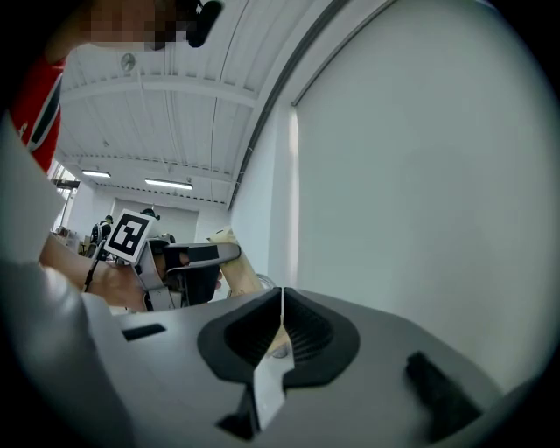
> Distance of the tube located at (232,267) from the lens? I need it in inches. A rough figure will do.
~8 in
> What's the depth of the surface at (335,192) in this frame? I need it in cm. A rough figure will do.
~53 cm
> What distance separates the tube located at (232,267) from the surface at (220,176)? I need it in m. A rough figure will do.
~3.13 m
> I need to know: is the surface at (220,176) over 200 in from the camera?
no
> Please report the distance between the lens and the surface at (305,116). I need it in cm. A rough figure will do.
~88 cm
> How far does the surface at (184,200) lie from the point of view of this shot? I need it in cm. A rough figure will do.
~404 cm
